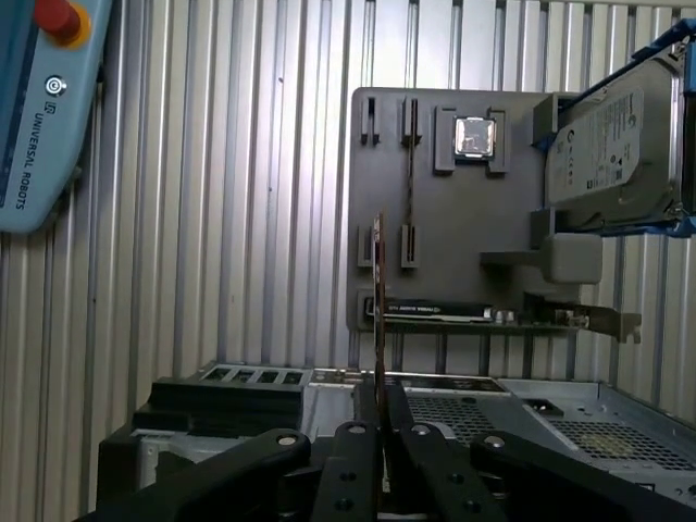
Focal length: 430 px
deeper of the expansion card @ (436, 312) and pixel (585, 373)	pixel (585, 373)
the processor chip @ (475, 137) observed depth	14.3 in
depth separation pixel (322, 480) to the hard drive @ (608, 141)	7.8 in
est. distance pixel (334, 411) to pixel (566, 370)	9.1 in
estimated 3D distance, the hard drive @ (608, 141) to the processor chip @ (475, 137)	4.1 in
